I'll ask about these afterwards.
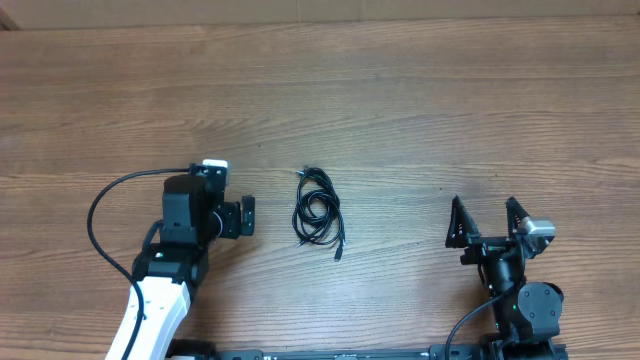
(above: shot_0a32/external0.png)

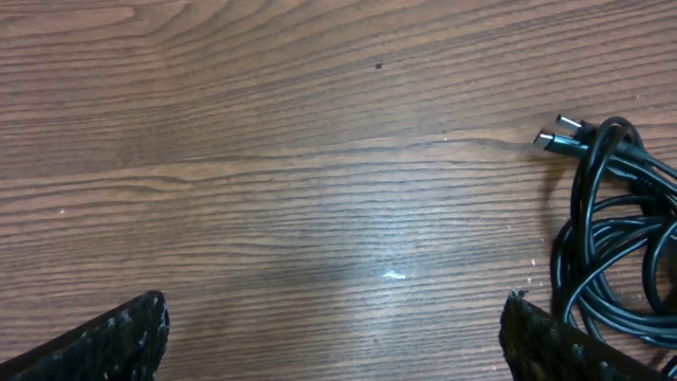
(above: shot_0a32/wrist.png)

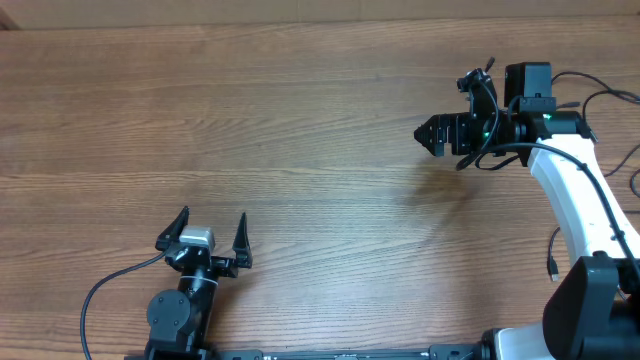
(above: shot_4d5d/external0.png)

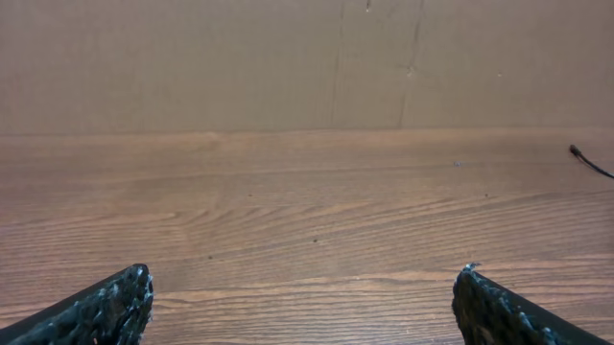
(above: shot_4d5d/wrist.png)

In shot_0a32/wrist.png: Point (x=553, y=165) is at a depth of twenty-one centimetres.
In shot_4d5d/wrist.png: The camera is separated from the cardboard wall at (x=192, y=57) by fifty-four centimetres.
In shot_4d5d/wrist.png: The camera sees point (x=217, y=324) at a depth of twenty-six centimetres.
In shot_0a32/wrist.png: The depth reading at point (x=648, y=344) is eighteen centimetres.
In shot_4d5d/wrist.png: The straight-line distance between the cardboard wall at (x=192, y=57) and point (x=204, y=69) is three centimetres.
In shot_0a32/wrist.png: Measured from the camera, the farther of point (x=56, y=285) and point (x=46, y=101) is point (x=46, y=101).
